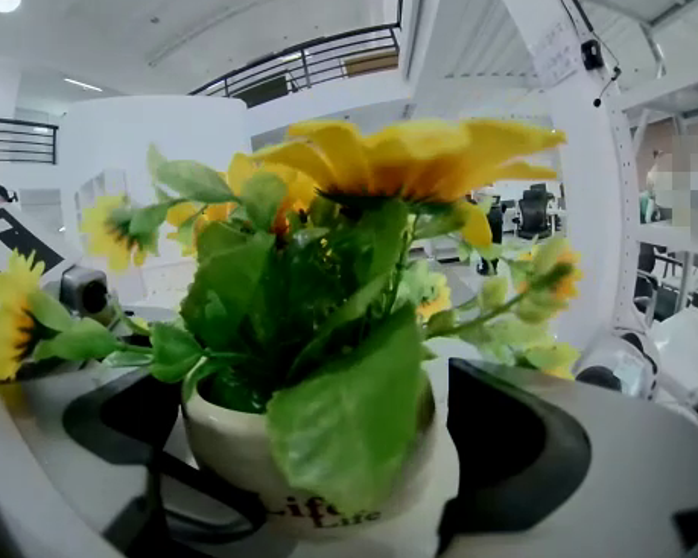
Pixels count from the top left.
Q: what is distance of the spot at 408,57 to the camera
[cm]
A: ~196 centimeters.
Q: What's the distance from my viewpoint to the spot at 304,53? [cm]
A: ~244 centimeters.
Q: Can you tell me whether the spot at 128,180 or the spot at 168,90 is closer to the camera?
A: The spot at 128,180.
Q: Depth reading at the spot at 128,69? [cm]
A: ~238 centimeters.
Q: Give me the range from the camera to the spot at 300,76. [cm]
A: ~260 centimeters.
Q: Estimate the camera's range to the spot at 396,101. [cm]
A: ~261 centimeters.
